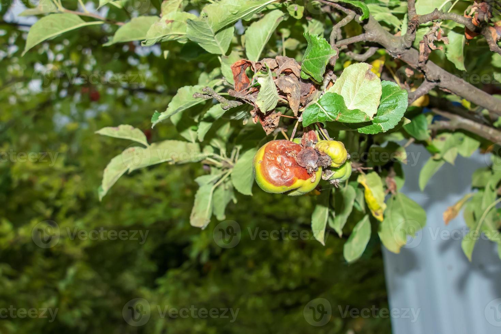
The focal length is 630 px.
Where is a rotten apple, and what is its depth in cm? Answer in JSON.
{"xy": [283, 169], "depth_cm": 50.1}
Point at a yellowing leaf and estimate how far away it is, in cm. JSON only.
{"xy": [359, 88], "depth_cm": 50.7}
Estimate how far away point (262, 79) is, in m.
0.493
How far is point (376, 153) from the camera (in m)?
0.712
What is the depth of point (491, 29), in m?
0.580
